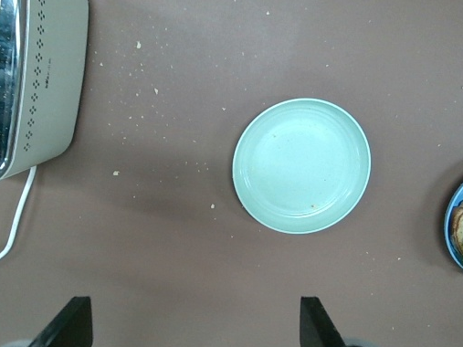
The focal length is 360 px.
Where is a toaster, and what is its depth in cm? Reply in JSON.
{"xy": [6, 13], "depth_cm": 30.3}
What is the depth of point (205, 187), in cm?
53.1
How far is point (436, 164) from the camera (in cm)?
53.1
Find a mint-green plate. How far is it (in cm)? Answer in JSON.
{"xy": [302, 156], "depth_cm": 51.9}
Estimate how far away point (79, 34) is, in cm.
43.9
